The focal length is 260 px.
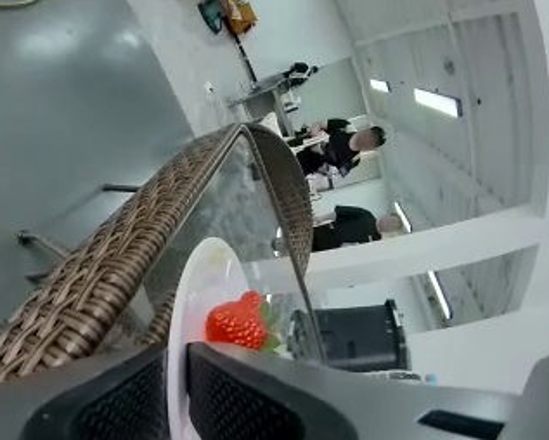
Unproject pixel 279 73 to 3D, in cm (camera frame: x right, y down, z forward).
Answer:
(25.8, -308.2, 530.3)

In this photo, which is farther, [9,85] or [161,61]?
[161,61]

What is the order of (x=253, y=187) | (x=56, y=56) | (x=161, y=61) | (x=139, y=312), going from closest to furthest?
(x=139, y=312)
(x=253, y=187)
(x=56, y=56)
(x=161, y=61)

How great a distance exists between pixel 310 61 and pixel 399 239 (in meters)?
4.773

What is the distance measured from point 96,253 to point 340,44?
20.942 ft

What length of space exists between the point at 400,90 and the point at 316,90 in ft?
6.395

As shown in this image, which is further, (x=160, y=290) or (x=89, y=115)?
(x=89, y=115)

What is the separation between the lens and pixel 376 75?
4899 millimetres

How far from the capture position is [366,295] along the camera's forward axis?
16.094 feet

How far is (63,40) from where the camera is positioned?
2.159ft

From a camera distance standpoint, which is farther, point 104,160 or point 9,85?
point 104,160

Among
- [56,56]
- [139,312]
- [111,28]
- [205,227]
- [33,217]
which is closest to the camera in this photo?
[139,312]

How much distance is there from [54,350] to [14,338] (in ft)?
0.064

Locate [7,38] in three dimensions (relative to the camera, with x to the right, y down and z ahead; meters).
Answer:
(-0.784, -0.610, 0.434)

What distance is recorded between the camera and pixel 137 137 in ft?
3.338

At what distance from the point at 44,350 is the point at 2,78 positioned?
2.966ft

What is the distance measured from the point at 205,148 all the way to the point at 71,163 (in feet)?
2.369

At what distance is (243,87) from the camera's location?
4360mm

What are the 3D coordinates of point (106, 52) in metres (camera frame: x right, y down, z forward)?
(-0.703, -0.787, 0.893)

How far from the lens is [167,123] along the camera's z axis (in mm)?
1288

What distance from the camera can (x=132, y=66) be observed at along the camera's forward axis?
1.065 m

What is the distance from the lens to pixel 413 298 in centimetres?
458.9

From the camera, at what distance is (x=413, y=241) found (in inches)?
75.77
